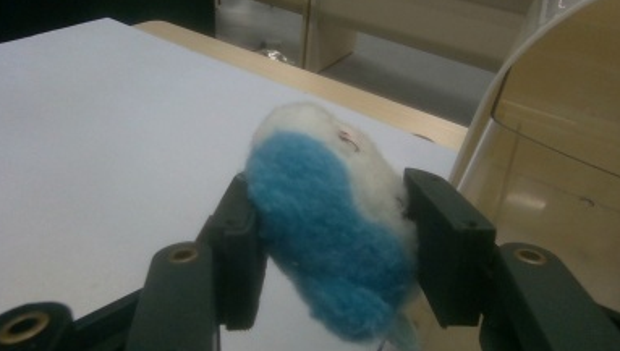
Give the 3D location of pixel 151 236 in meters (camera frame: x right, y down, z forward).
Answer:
(-0.119, 0.046, 0.262)

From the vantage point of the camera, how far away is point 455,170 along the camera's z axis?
0.12 meters

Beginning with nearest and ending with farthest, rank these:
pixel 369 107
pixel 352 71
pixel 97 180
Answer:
pixel 97 180
pixel 369 107
pixel 352 71

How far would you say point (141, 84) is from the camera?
0.42 meters

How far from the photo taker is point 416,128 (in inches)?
17.28

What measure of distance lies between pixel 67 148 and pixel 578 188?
1.313ft

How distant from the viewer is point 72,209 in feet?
0.90

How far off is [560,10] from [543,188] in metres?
0.12

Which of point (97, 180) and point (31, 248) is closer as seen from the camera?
point (31, 248)

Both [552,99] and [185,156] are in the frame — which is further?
[185,156]

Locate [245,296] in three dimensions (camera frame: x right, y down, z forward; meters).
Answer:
(-0.014, 0.025, 0.073)

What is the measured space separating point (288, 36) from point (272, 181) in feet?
7.57

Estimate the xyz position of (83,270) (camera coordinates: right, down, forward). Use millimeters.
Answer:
(-155, 65, 237)

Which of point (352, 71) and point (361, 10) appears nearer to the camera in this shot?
point (361, 10)

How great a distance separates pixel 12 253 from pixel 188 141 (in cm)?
16.6

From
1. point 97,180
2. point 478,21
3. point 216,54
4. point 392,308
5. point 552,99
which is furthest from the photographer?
point 478,21

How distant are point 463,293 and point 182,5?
143.9cm

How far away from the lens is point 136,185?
11.84 inches

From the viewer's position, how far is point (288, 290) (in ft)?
0.79

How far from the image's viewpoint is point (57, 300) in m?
0.22

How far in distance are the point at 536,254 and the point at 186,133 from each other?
0.34m

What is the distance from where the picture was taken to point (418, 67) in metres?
2.02

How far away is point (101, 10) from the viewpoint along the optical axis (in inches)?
40.70
